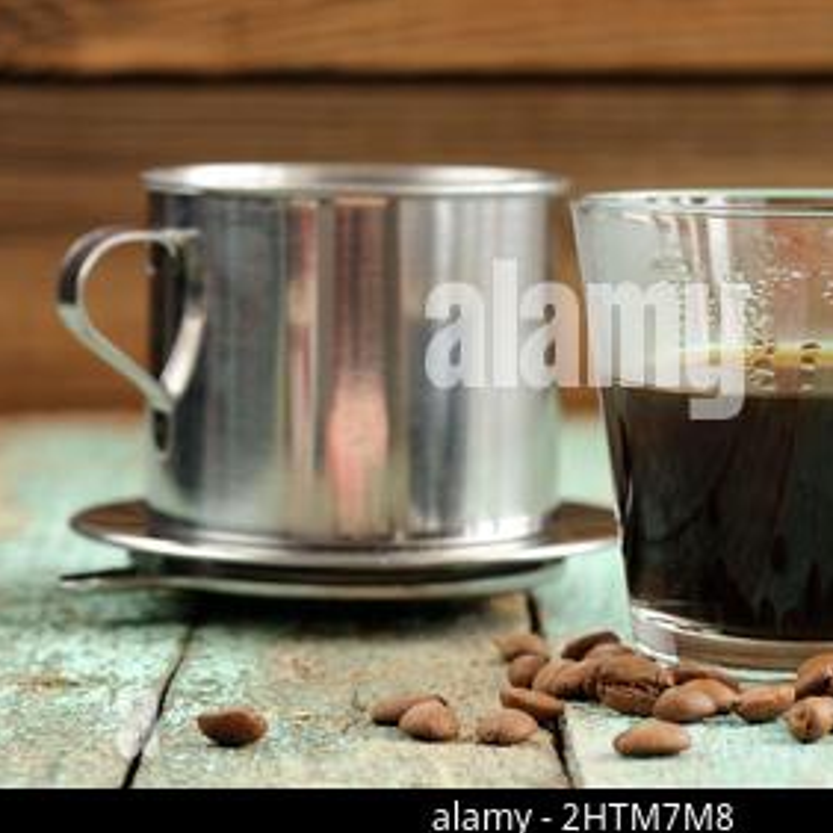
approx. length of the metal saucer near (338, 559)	8.7 centimeters.
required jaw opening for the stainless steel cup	8.3 centimeters.
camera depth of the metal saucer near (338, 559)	58.7 centimeters.
